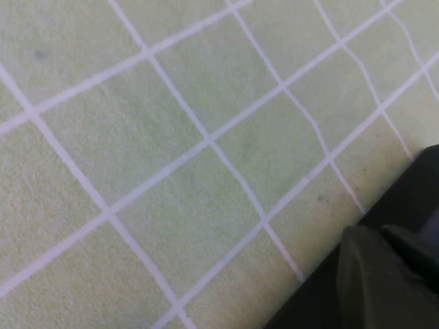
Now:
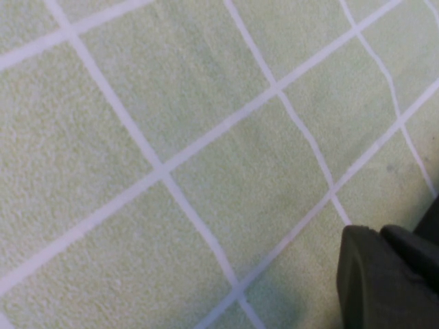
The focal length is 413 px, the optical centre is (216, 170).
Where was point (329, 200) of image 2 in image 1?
[262, 228]
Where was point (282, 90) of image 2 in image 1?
[215, 141]
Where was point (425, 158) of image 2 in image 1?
[356, 187]
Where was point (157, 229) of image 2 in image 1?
[104, 259]
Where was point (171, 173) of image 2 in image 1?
[116, 213]
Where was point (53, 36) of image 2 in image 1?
[19, 117]
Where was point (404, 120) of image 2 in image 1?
[333, 157]
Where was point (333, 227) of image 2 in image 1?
[266, 250]
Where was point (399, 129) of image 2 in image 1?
[328, 164]
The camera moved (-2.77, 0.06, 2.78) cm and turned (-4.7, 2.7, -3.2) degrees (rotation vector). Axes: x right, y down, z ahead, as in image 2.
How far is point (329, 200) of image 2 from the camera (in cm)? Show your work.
Same point in image 1: (262, 228)
Lens distortion: small
With the camera's turn undone = (262, 228) rotated by (4.7, -2.7, 3.2) degrees = (240, 196)
Shift in x = 240 - 329 = -89 px
Pixels from centre = 240 - 216 = 24 px
Depth = (focal length · move right - pixels from centre · move ahead) / shift = (413 · (-2.77) - 24 · 2.78) / (-89) = (-1144.01 - 66.72) / (-89) = -1210.73 / (-89) = 13.6 cm
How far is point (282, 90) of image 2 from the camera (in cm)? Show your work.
Same point in image 1: (215, 141)
Lens distortion: small
With the camera's turn undone = (215, 141) rotated by (4.7, -2.7, 3.2) degrees = (198, 106)
Shift in x = 198 - 282 = -84 px
Pixels from centre = 198 - 216 = -18 px
Depth = (focal length · move right - pixels from centre · move ahead) / shift = (413 · (-2.77) - (-18) · 2.78) / (-84) = (-1144.01 - (-50.04)) / (-84) = -1093.97 / (-84) = 13.0 cm
